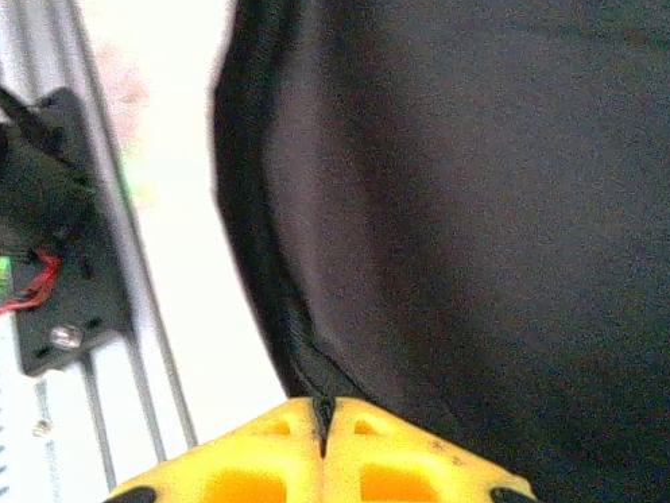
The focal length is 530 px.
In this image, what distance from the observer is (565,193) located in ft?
0.677

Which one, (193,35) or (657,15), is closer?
(657,15)

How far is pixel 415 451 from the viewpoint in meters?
0.073

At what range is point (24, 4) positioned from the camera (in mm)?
439

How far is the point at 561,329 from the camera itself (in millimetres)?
194

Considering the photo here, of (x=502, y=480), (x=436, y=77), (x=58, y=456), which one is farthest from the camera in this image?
(x=58, y=456)

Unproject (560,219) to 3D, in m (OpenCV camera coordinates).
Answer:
(0.086, -0.013, 0.204)

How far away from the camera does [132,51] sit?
37.2 centimetres

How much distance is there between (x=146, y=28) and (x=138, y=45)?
14 mm

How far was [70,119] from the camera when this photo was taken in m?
0.354

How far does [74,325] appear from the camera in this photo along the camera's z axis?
29.2 centimetres

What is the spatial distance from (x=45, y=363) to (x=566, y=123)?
11.29 inches

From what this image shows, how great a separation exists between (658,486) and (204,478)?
0.544ft

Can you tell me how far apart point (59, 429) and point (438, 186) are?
0.234m

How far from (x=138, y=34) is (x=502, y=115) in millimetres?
284

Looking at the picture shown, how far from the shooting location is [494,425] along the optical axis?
0.624 ft

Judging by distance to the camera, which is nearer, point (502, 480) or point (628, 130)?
point (502, 480)

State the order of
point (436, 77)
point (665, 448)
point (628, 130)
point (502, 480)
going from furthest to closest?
point (436, 77)
point (628, 130)
point (665, 448)
point (502, 480)

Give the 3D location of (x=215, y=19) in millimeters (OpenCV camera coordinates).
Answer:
(-83, -161, 358)

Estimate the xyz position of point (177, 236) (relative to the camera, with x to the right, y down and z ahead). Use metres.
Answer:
(-0.091, -0.009, 0.303)

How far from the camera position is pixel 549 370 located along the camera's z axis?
0.628 feet

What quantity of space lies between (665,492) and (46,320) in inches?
11.82

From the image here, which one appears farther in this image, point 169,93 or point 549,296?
point 169,93
